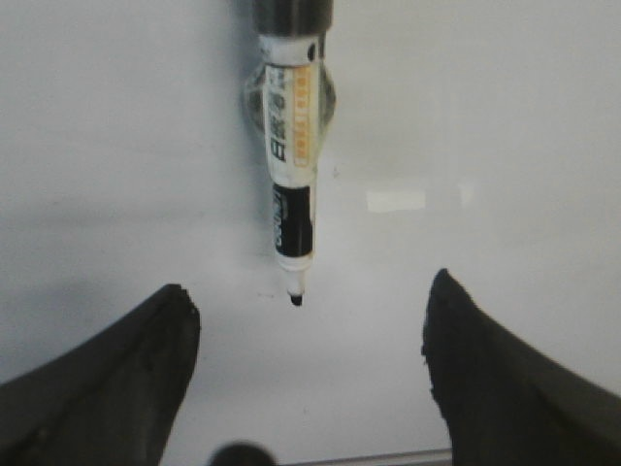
### What depth would a depth sensor at the camera report for pixel (90,289) (cm)? Leave out the unit.
21

### quick check: pixel (345,389) or pixel (166,349) closer to cam?
pixel (166,349)

### I'm trying to figure out if pixel (45,120) or pixel (595,148) is closer to the camera. Which?
pixel (45,120)

### Does pixel (254,92) sit beyond the 30 centimetres mark from the camera? (yes/no)
no

